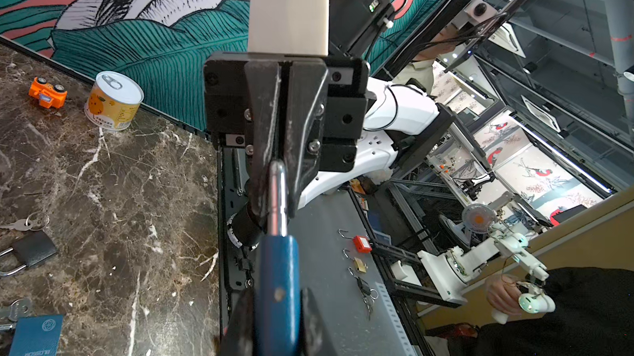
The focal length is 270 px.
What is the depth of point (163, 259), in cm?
38.4
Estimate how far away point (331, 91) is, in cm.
17.3
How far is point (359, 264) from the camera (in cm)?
69.3
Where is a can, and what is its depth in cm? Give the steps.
Location: (115, 99)
Edge pixels: (104, 128), (124, 75)
Size in the image = √((124 − 104)² + (128 − 75)²) = 57 px
Real size ≈ 9.3 cm
Distance from the camera = focal length × real size ÷ size in the image = 270 × 9.3 ÷ 57 = 44.1 cm
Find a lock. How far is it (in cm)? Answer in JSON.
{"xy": [33, 249], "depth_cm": 28.7}
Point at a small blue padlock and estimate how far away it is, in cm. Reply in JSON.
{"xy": [38, 331], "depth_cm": 24.9}
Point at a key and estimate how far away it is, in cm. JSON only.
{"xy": [19, 309], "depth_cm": 26.1}
